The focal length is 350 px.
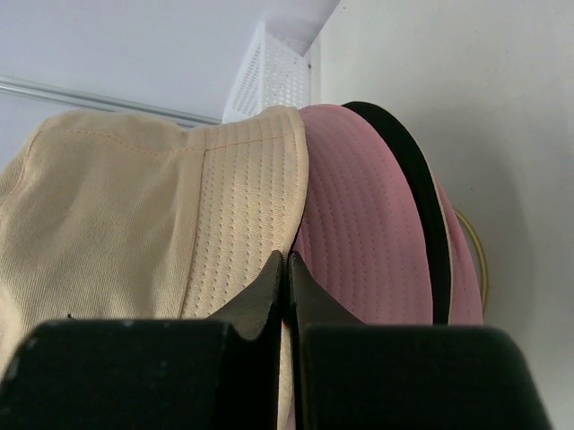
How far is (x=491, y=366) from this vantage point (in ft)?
0.105

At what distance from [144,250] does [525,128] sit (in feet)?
0.834

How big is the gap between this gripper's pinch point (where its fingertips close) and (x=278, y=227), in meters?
0.014

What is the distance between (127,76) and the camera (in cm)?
77.3

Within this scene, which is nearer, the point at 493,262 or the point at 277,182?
the point at 277,182

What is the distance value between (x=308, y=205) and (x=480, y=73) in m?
0.219

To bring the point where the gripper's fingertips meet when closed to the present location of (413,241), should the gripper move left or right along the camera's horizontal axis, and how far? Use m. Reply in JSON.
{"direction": "right", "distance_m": 0.059}

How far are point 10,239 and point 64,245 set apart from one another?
0.022 meters

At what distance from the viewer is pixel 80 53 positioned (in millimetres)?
702

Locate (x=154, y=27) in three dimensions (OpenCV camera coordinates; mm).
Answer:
(-248, -347, 631)

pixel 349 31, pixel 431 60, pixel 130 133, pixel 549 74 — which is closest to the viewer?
pixel 130 133

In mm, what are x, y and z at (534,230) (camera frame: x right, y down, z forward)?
(158, 8, 225)

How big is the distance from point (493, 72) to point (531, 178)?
0.315ft

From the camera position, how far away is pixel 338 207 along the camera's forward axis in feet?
0.547

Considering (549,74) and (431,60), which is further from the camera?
(431,60)

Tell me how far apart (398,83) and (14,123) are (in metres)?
0.856

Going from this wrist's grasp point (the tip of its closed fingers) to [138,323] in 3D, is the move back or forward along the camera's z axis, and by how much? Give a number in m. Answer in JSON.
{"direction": "back", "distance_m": 0.115}

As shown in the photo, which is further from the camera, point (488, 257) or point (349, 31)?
point (349, 31)

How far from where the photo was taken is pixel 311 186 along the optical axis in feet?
0.547

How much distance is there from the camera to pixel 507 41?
10.31 inches

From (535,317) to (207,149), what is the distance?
8.78 inches

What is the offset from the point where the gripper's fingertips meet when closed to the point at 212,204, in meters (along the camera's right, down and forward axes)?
(-0.036, -0.023, 0.015)

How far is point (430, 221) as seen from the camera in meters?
0.169

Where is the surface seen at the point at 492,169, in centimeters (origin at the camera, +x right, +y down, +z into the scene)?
(15.1, -3.6, 26.0)

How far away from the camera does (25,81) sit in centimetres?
79.6

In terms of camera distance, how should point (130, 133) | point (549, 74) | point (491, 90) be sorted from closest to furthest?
point (130, 133) < point (549, 74) < point (491, 90)

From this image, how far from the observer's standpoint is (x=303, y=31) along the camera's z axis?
63.4cm
